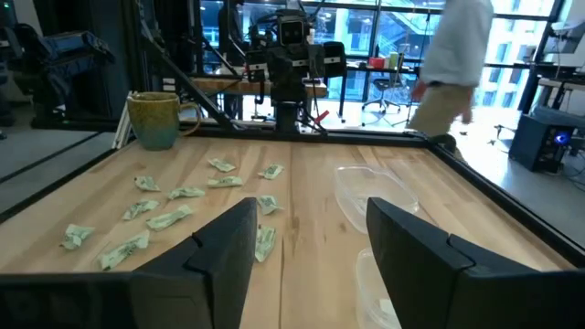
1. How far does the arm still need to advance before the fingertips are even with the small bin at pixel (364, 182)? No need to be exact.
0.37 m
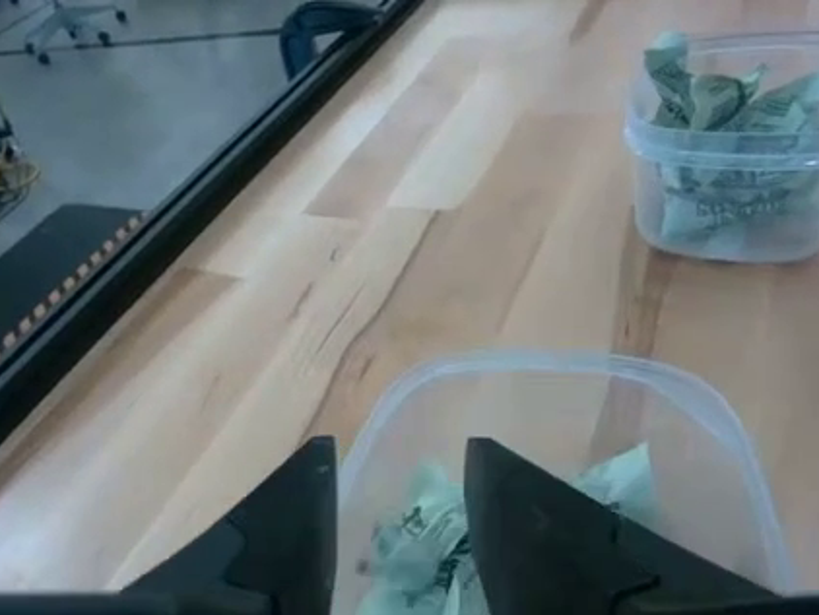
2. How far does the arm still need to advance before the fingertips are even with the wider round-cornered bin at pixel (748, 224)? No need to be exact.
0.13 m
